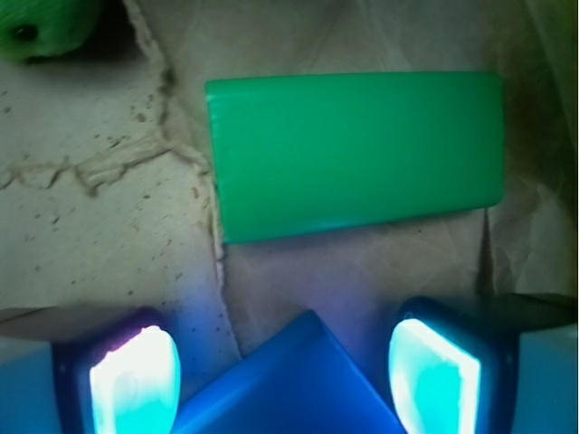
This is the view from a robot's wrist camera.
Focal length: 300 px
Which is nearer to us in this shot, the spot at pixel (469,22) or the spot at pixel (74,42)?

spot at pixel (74,42)

